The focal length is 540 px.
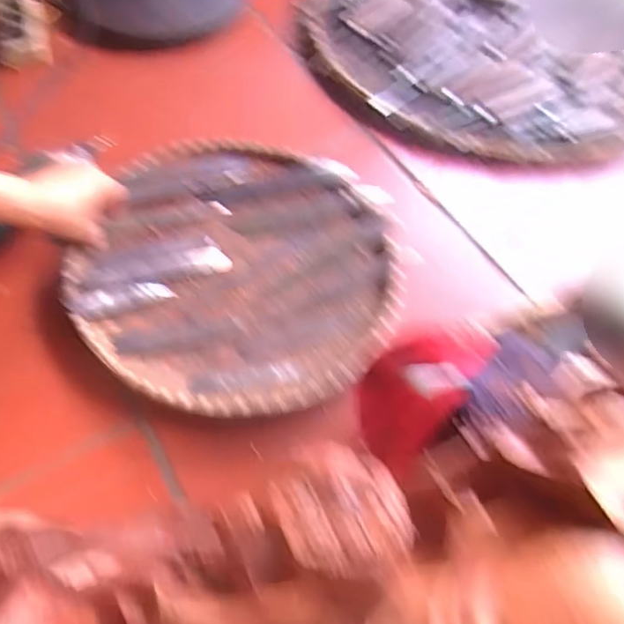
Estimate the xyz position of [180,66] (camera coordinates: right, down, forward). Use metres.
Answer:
(-0.187, -0.348, 0.728)

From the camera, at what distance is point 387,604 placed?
0.221m

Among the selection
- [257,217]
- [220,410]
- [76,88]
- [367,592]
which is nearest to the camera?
[367,592]

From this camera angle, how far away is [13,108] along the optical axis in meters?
0.677

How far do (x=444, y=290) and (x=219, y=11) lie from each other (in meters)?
0.517

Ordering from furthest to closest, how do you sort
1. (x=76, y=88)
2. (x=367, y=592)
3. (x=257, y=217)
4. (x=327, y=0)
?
(x=327, y=0) → (x=76, y=88) → (x=257, y=217) → (x=367, y=592)

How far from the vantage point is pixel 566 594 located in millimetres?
211

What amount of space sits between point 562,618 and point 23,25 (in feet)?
2.653

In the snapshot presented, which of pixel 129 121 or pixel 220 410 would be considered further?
pixel 129 121

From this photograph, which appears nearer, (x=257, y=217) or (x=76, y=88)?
(x=257, y=217)

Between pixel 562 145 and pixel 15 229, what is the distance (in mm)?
643

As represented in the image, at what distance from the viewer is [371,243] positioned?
23.69 inches

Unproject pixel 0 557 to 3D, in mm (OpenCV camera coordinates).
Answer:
(-106, 83, 177)

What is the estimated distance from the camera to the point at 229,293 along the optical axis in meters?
0.567

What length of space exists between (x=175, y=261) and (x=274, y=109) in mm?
311

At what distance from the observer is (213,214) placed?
612 millimetres

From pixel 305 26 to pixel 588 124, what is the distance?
0.389 m

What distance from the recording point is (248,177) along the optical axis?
0.642 meters

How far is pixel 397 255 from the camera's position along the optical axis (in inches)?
23.45

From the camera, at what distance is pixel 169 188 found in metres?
0.604

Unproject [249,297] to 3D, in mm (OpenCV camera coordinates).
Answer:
(-68, -17, 567)

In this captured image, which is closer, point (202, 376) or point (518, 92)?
point (202, 376)

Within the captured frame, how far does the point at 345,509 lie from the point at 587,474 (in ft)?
0.346
